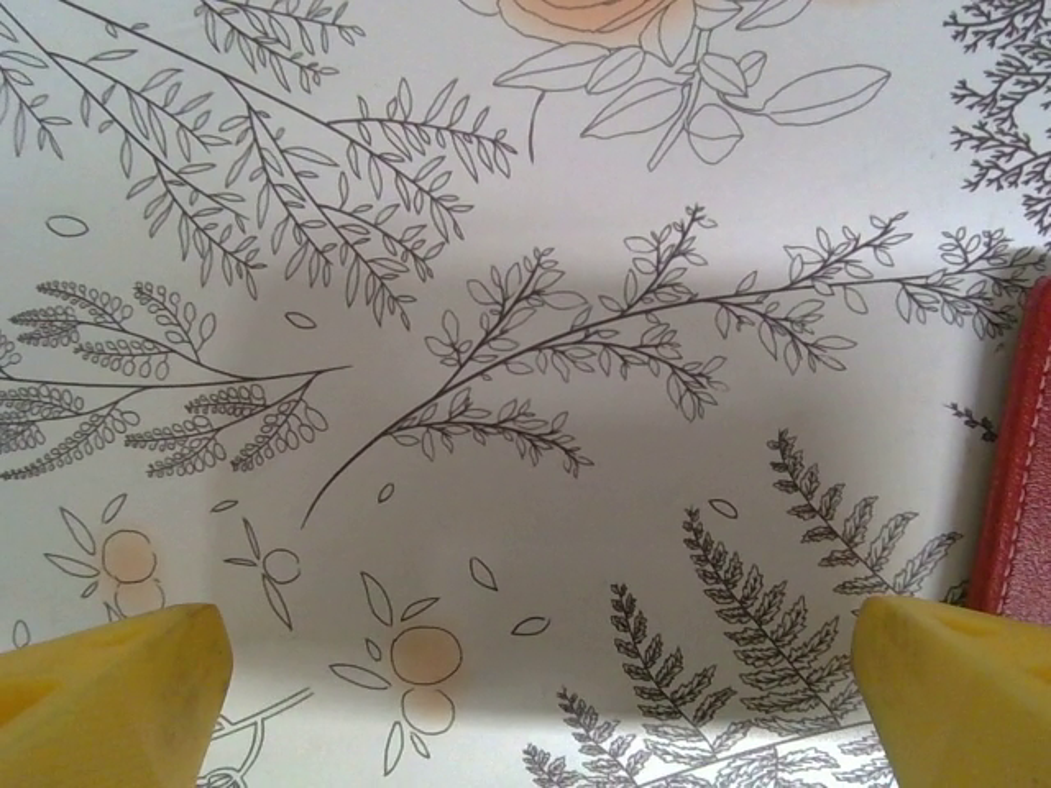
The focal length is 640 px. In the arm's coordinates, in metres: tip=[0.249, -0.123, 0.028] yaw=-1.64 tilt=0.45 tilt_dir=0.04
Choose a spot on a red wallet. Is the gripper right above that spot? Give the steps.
Red wallet: pixel (1012, 565)
Going straight down, the gripper lands at: (547, 592)
Offset right in the image ≈ 0.074 m
Offset up in the image ≈ 0.007 m
Image right, in the arm's axes = (cos(yaw), sin(yaw)) = (cos(-1.64), sin(-1.64)) = (-0.069, -0.998)
Image up, in the arm's axes = (-sin(yaw), cos(yaw)) = (0.998, -0.069)
Move = offset right * image right + offset up * image up = 0.074 * (-0.069, -0.998) + 0.007 * (0.998, -0.069) = (0.002, -0.074) m
New position = tip + move = (0.249, -0.123) + (0.002, -0.074) = (0.251, -0.197) m
Distance to move = sqrt(0.002^2 + (-0.074)^2) = 0.074 m
Lined up (within 0.02 m)? 0.074 >= 0.02, so no
